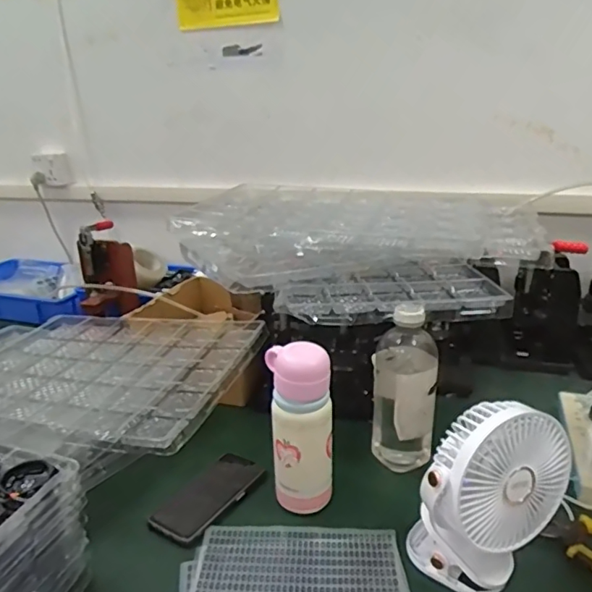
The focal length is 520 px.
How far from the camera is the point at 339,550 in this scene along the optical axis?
60.2 centimetres

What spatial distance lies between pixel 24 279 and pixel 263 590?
1.27m

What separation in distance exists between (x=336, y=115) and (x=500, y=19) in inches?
16.65

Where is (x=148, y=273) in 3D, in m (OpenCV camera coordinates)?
(-0.375, -0.056, 1.325)

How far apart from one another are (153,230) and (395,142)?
2.378 feet

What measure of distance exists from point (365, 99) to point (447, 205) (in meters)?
0.53

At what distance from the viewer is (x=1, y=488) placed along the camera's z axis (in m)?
0.52

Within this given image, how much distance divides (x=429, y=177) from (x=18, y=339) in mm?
1012

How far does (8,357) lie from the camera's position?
2.847 ft

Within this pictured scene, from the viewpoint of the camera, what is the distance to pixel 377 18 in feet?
3.86

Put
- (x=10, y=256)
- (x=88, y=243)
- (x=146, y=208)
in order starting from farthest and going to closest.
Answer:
1. (x=10, y=256)
2. (x=146, y=208)
3. (x=88, y=243)

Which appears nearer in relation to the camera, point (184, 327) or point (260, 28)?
point (184, 327)

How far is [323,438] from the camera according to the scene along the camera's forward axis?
0.63 metres

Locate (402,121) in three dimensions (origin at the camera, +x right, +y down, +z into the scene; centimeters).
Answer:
(27.1, -44.2, 132.3)

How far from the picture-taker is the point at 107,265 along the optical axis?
1.15 meters

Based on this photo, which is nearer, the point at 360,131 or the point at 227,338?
the point at 227,338

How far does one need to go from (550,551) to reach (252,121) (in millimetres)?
1125

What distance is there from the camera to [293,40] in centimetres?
117.8

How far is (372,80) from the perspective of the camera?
4.206 feet

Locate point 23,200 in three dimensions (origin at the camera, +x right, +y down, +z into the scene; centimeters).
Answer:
(-83.6, -29.4, 159.8)

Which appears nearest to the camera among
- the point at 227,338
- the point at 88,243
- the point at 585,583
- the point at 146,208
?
the point at 585,583

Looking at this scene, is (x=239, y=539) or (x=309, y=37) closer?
(x=239, y=539)

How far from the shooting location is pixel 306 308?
2.193ft
